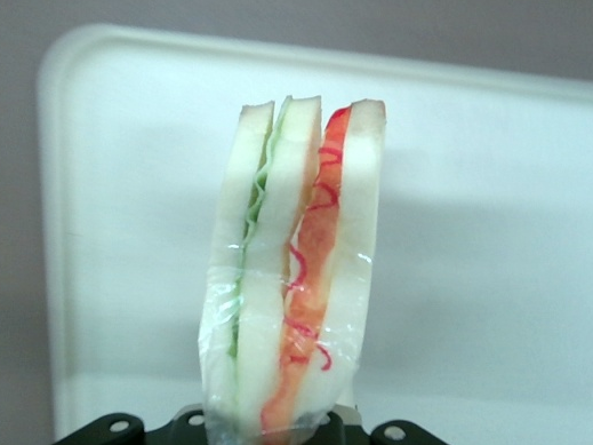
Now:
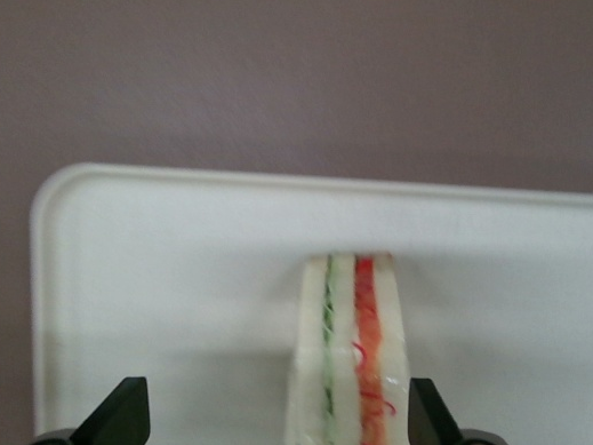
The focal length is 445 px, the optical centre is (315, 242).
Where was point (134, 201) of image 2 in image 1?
[154, 76]
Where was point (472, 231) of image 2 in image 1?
[520, 129]
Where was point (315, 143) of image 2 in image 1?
[361, 18]
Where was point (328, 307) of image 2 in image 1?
moved
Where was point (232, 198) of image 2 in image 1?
[265, 77]
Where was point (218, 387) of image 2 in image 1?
hidden
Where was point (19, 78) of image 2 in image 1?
out of view
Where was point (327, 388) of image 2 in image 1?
moved
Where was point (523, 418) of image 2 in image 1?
[547, 324]
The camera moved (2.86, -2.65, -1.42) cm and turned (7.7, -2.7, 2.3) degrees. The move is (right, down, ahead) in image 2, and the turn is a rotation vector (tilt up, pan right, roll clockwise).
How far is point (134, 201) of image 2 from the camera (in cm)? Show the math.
In image 1: (154, 76)
Lens distortion: small
Without the rotation = (154, 76) rotated by (-7.7, 2.7, -2.3) degrees = (178, 149)
Parallax in y = 149 − 201 = -52 px
Pixels from centre = 149 − 242 = -93 px
Depth = (focal length × move down − pixels from centre × move ahead) / parallax = (445 × (-2.65) − (-93) × (-1.42)) / (-52) = (-1179.25 − 132.06) / (-52) = -1311.31 / (-52) = 25.2 cm
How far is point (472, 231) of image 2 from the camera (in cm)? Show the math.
In image 1: (520, 129)
Lens distortion: small
Without the rotation = (520, 129) rotated by (-7.7, 2.7, -2.3) degrees = (537, 181)
Parallax in x = 537 − 472 = 65 px
Pixels from centre = 537 − 315 = 222 px
Depth = (focal length × move right − pixels from centre × move ahead) / parallax = (445 × 2.86 − 222 × (-1.42)) / 65 = (1272.7 − (-315.24)) / 65 = 1587.94 / 65 = 24.4 cm
